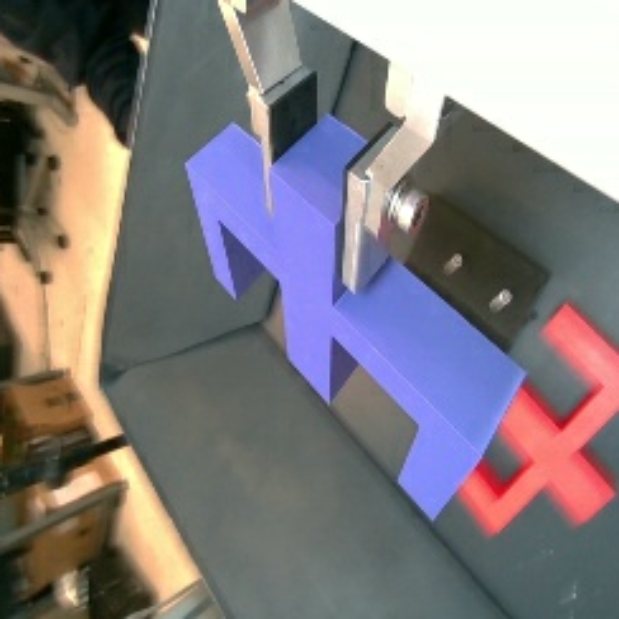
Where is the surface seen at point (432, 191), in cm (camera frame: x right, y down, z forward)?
(12.6, -9.1, 40.7)

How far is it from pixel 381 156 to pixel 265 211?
0.073m

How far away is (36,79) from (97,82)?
8.870 ft

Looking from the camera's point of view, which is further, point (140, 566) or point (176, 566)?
point (140, 566)

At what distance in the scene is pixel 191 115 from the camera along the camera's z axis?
458 mm

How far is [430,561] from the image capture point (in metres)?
0.416

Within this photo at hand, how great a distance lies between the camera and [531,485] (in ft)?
1.128

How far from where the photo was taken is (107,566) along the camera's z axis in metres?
2.949

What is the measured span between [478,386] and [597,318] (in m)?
0.271

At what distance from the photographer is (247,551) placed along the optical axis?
44.5 centimetres

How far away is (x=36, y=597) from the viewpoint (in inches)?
109.59

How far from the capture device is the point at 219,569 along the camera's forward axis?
0.441 meters

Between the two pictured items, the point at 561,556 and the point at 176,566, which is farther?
the point at 176,566

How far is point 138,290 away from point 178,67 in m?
0.224

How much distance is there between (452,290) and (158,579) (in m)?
2.964

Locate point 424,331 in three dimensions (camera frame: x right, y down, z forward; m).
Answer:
(0.042, 0.006, 0.144)

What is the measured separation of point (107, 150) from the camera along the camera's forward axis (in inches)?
97.28

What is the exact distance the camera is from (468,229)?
1.251ft

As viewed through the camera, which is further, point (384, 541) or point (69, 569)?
point (69, 569)

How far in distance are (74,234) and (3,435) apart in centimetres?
122.0

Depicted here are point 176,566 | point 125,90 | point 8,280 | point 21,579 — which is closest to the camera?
point 125,90

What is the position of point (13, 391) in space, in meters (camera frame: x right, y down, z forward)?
(-2.113, 0.442, 2.762)

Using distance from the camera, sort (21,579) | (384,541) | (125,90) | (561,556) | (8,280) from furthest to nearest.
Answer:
(8,280) > (21,579) > (125,90) > (384,541) > (561,556)
